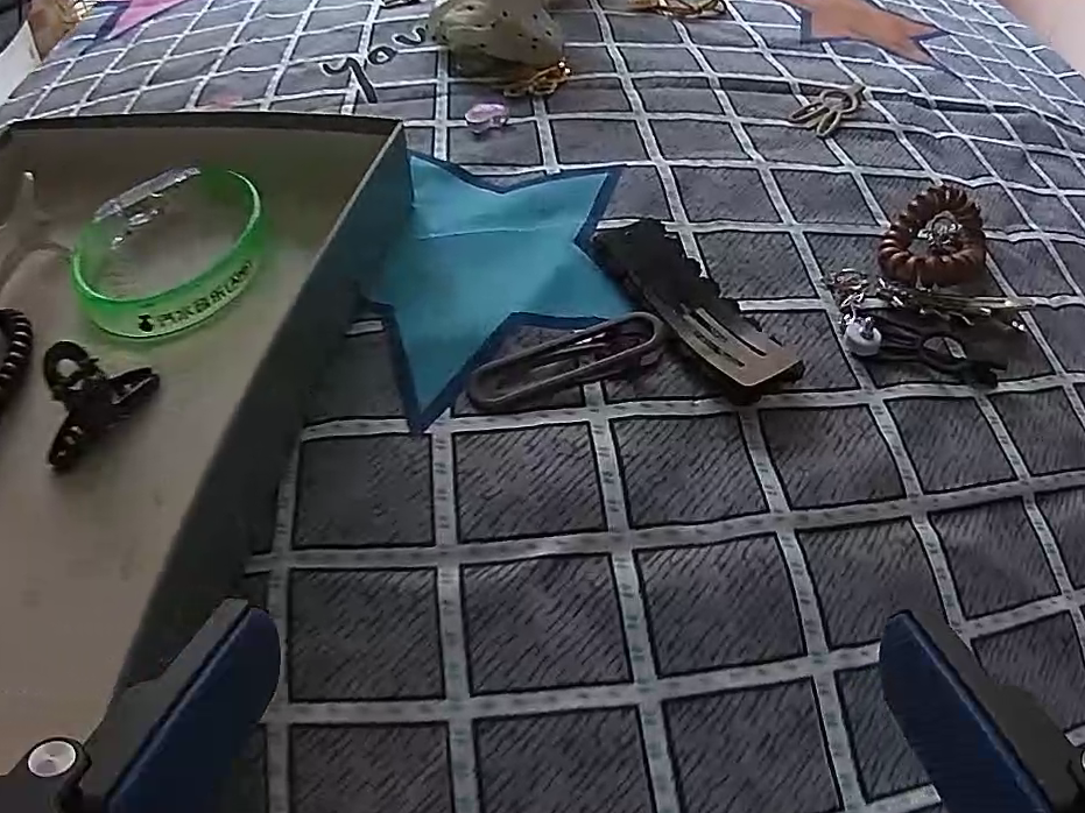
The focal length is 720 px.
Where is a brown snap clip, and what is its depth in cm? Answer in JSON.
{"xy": [569, 361], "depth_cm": 21.1}
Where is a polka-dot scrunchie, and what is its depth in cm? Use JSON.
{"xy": [505, 0], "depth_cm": 29.8}
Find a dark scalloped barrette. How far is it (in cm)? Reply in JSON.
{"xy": [697, 315], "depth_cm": 22.0}
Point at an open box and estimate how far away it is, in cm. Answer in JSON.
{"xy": [289, 326], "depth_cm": 17.3}
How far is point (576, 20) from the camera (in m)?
0.36
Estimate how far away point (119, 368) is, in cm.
19.8
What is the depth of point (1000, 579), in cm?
17.3
